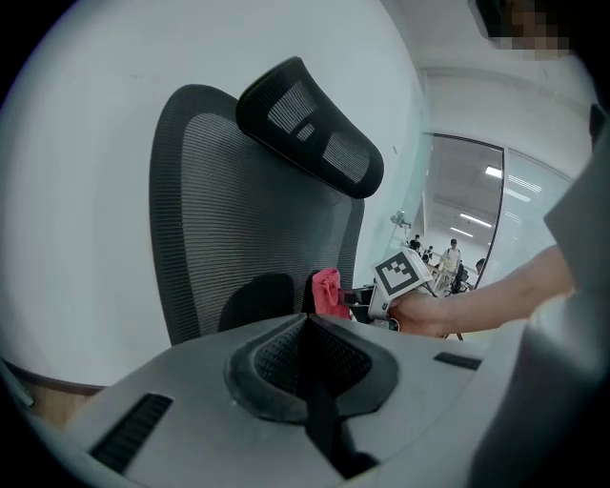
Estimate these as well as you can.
Could you tell me how far apart the spot at (325, 258) and the spot at (315, 245) really are, in centimeters? Digits only. 5.2
the camera and the spot at (208, 302) more than 30cm apart? nope
Between the spot at (318, 158) and the spot at (325, 258), how much farther out is the latter, in centimeters? Digits only. 9.0
Does the gap between the lens and the spot at (315, 245) exceed 22cm? yep
